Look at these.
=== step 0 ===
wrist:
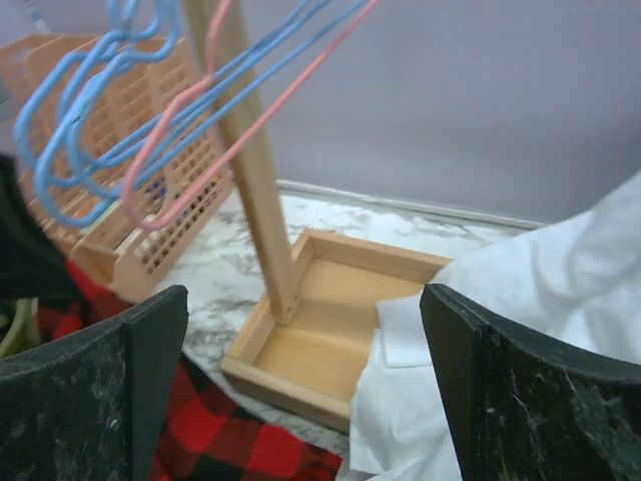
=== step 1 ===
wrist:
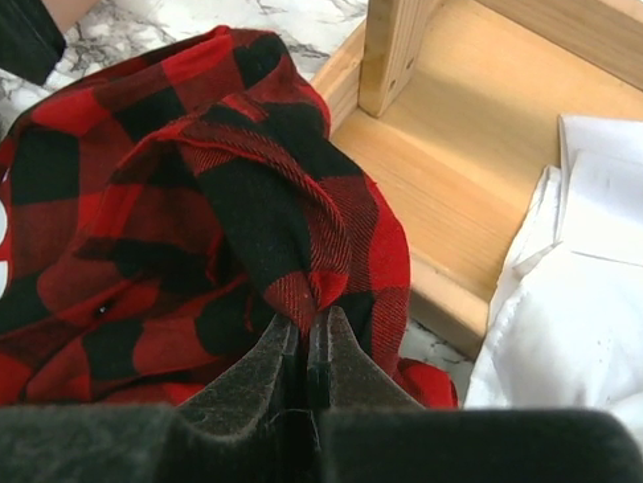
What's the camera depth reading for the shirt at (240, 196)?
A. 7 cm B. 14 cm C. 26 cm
B.
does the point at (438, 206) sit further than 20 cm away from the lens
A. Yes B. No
A.
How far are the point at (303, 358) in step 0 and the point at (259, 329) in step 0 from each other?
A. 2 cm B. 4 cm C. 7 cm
C.
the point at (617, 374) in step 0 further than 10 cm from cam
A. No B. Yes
A.
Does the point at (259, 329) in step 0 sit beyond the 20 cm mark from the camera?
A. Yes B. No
A.
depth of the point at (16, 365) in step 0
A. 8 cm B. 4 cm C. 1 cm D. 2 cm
A.
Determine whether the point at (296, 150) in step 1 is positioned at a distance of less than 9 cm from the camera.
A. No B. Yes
A.
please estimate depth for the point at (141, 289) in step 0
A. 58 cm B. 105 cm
A.
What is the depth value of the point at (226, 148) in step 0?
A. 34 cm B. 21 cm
A.
